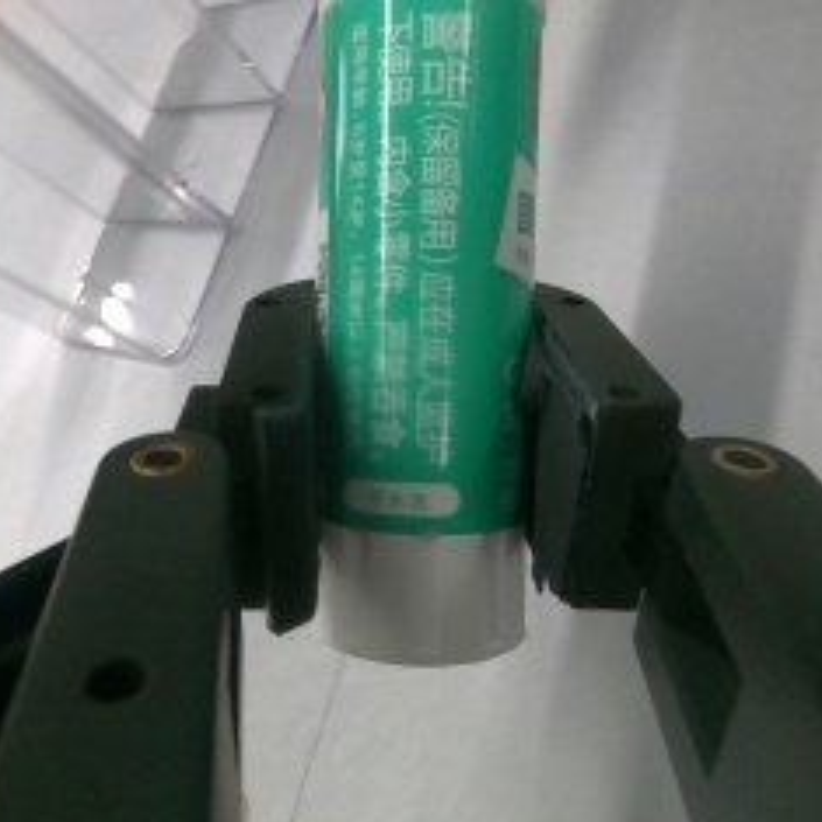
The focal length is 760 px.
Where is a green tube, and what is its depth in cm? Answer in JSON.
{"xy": [428, 61], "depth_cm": 8.5}
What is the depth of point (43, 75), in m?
0.16
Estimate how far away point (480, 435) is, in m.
0.09
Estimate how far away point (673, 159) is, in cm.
15.9
